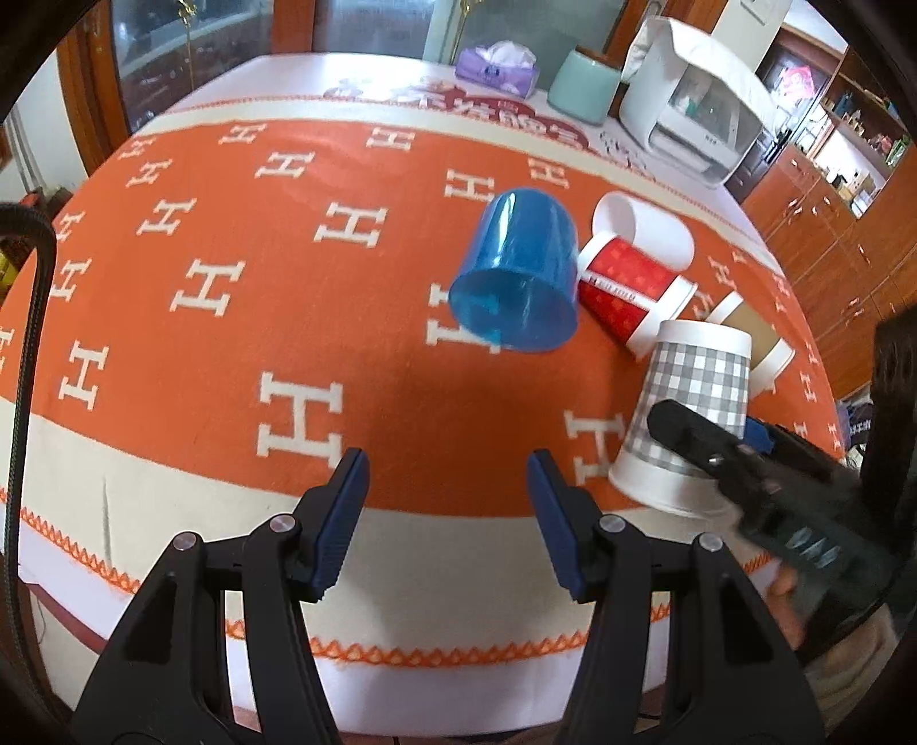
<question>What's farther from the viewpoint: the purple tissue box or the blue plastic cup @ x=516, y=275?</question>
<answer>purple tissue box</answer>
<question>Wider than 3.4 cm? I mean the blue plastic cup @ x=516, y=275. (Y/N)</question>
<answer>Y</answer>
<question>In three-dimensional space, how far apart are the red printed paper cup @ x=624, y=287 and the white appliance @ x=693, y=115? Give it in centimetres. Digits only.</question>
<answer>57.7</answer>
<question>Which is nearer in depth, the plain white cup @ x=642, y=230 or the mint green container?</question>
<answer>plain white cup</answer>
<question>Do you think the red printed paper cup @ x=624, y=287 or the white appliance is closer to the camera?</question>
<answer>red printed paper cup</answer>
